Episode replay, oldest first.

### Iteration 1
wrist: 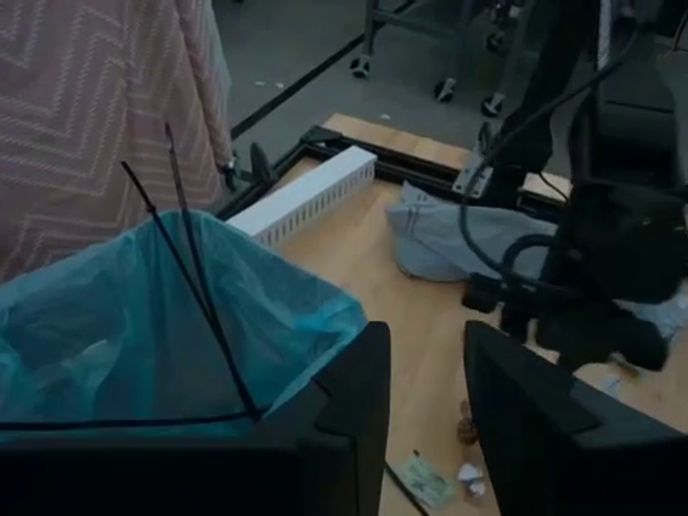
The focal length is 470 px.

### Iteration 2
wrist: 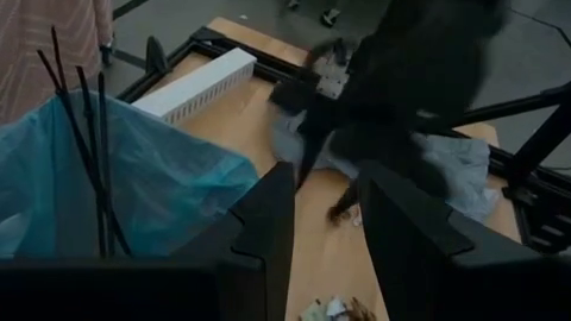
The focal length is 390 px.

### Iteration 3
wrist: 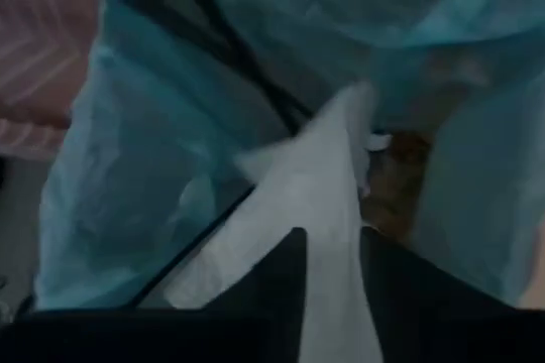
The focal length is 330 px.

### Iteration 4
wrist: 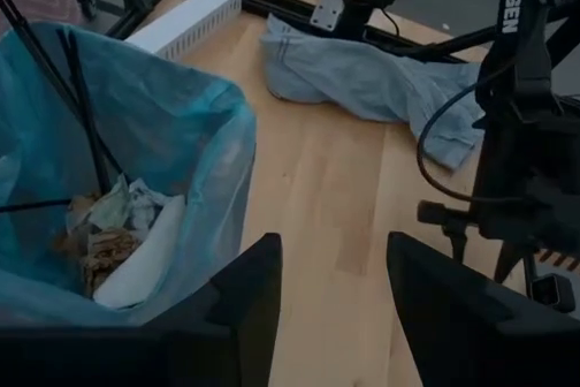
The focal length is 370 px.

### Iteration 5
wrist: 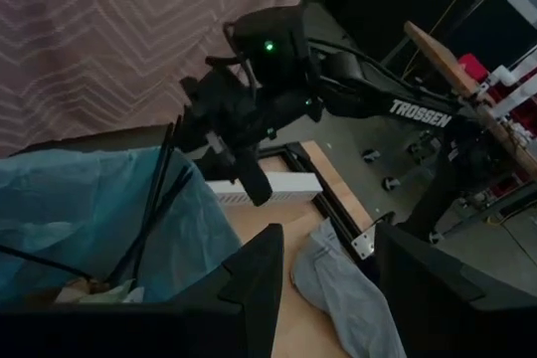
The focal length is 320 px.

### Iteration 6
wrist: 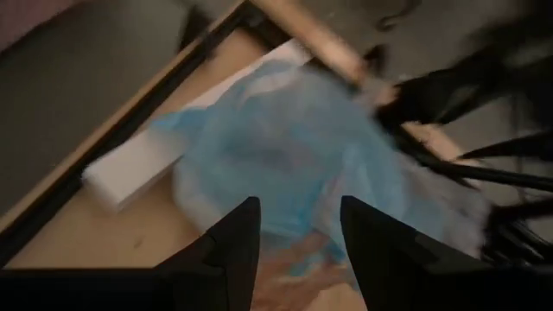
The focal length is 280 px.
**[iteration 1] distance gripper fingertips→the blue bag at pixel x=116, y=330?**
The gap between the jaw tips and the blue bag at pixel x=116, y=330 is about 303 millimeters.

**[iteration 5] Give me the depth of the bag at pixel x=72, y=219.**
The depth at the bag at pixel x=72, y=219 is 271 millimeters.

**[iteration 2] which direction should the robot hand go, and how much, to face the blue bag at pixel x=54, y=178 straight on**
To line the gripper up with the blue bag at pixel x=54, y=178, it should move 215 millimeters to the left and 109 millimeters down.

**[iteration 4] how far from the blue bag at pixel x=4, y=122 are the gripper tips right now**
The straight-line distance between the gripper tips and the blue bag at pixel x=4, y=122 is 290 millimeters.

